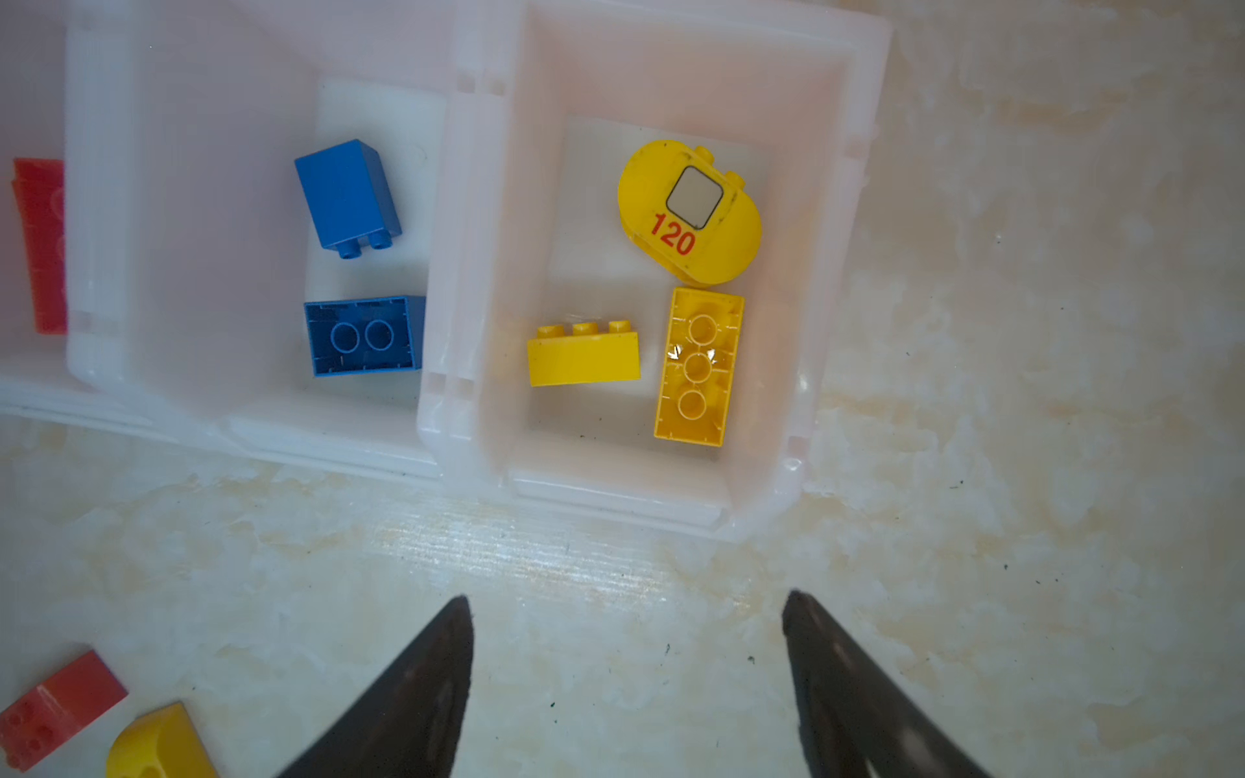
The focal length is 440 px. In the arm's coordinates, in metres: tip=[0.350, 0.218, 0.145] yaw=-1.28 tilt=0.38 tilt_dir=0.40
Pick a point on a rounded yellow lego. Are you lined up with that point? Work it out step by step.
Rounded yellow lego: at (689, 214)
Where the gripper would land: (632, 475)
Offset right in the image ≈ 0.023 m
Offset up in the image ≈ 0.103 m
Image right, in the arm's axes = (cos(yaw), sin(yaw)) = (cos(-1.28), sin(-1.28)) = (0.287, -0.958)
Image up, in the arm's axes = (-sin(yaw), cos(yaw)) = (0.958, 0.287)
Move = offset right × image right + offset up × image up = 0.023 × (0.287, -0.958) + 0.103 × (0.958, 0.287) = (0.105, 0.008) m
Goal = tip + move = (0.350, 0.218) + (0.105, 0.008) = (0.455, 0.226) m
Distance to move = √(0.105² + 0.008²) = 0.105 m
Lined up (within 0.02 m)? 0.105 ≥ 0.02, so no
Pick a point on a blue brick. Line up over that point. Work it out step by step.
Blue brick: at (339, 174)
Where the gripper would land: (632, 475)
Offset right in the image ≈ -0.134 m
Offset up in the image ≈ 0.126 m
Image right, in the arm's axes = (cos(yaw), sin(yaw)) = (cos(-1.28), sin(-1.28)) = (0.287, -0.958)
Image up, in the arm's axes = (-sin(yaw), cos(yaw)) = (0.958, 0.287)
Move = offset right × image right + offset up × image up = -0.134 × (0.287, -0.958) + 0.126 × (0.958, 0.287) = (0.082, 0.165) m
Goal = tip + move = (0.350, 0.218) + (0.082, 0.165) = (0.432, 0.383) m
Distance to move = √(0.082² + 0.165²) = 0.184 m
Lined up before the move (within 0.02 m)? 0.184 ≥ 0.02, so no
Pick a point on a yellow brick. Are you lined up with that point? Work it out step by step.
Yellow brick: at (157, 749)
Where the gripper would land: (632, 475)
Offset right in the image ≈ -0.259 m
Offset up in the image ≈ -0.152 m
Image right, in the arm's axes = (cos(yaw), sin(yaw)) = (cos(-1.28), sin(-1.28)) = (0.287, -0.958)
Image up, in the arm's axes = (-sin(yaw), cos(yaw)) = (0.958, 0.287)
Move = offset right × image right + offset up × image up = -0.259 × (0.287, -0.958) + (-0.152) × (0.958, 0.287) = (-0.220, 0.204) m
Goal = tip + move = (0.350, 0.218) + (-0.220, 0.204) = (0.130, 0.422) m
Distance to move = √((-0.220)² + 0.204²) = 0.300 m
Lined up (within 0.02 m)? 0.300 ≥ 0.02, so no
